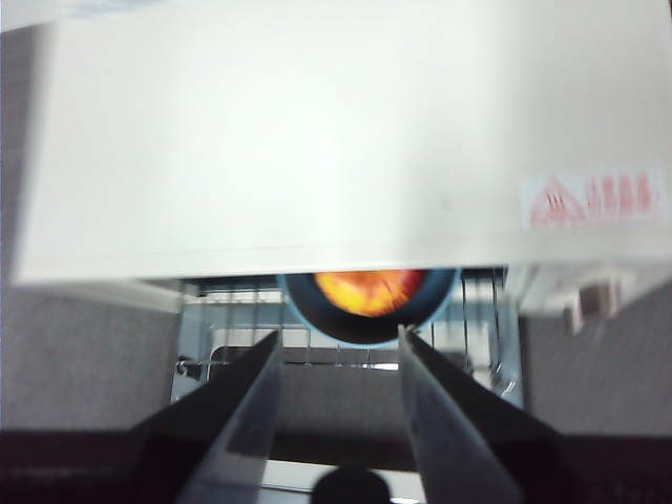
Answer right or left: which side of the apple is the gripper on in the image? left
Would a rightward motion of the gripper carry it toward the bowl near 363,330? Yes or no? yes
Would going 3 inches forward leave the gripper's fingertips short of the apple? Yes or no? yes
